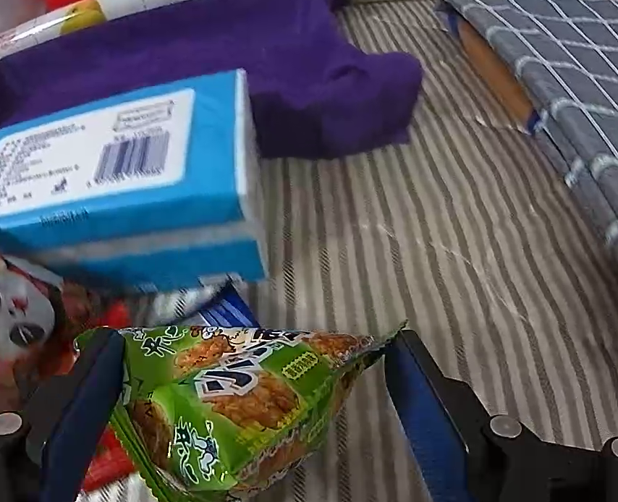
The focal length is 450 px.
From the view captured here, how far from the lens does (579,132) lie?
18.1 centimetres

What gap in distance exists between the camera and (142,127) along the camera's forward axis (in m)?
0.176

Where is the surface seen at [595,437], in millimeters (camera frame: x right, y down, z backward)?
(110, 72, -132)

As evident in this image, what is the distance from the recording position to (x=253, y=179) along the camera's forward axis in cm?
16.8

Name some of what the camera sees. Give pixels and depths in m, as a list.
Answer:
- striped bed (392, 249): 0.198 m

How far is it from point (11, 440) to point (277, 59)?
29.4 centimetres

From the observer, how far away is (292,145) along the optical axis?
0.238 m

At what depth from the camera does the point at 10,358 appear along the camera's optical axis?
13.1 cm

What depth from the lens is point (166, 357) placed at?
101 mm

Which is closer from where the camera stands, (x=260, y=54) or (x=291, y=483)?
(x=291, y=483)

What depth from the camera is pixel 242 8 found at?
0.349 meters

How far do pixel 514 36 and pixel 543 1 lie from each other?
0.108 meters

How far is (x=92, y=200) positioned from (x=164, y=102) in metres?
0.062

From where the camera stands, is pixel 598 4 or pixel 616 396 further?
pixel 598 4

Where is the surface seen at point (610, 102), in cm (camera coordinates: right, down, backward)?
(17.7, -8.0, -20.4)

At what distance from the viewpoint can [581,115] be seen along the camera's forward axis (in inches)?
7.39

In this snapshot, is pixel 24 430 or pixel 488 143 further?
pixel 488 143

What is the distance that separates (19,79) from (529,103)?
445 mm
